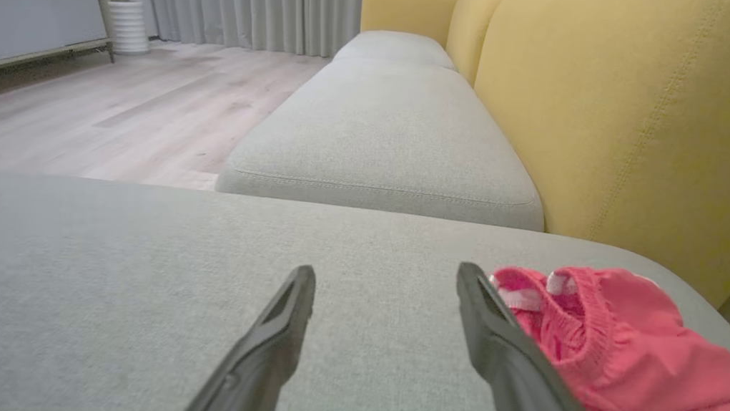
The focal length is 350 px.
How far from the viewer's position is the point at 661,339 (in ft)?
0.65

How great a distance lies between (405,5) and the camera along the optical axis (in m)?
2.50

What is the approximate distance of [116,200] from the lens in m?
0.39

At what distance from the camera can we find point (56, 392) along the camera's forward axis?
0.624 ft

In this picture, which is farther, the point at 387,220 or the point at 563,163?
the point at 563,163

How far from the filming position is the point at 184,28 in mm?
3607

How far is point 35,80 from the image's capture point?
2163mm

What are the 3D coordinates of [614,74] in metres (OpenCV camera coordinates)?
(0.352, -0.186, 0.496)

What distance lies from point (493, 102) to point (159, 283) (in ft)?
3.48

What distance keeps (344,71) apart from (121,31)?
258.9 centimetres

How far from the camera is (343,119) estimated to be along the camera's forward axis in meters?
0.72

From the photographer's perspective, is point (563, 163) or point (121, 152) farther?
point (121, 152)

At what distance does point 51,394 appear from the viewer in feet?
0.62

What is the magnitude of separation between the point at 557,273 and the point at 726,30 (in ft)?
1.23

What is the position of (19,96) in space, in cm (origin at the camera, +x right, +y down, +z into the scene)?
(-179.4, -56.7, 189.1)

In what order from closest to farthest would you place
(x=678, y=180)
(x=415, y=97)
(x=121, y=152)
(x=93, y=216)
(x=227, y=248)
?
1. (x=227, y=248)
2. (x=93, y=216)
3. (x=678, y=180)
4. (x=415, y=97)
5. (x=121, y=152)

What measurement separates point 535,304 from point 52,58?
3521 mm

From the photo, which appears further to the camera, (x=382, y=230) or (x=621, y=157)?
(x=621, y=157)

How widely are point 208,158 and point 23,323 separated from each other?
1.26 m

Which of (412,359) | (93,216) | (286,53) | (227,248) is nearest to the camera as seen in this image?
(412,359)

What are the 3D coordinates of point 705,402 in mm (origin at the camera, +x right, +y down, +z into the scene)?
(200, 114, 178)

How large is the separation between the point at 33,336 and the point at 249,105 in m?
1.94

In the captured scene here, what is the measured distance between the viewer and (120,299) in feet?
0.83
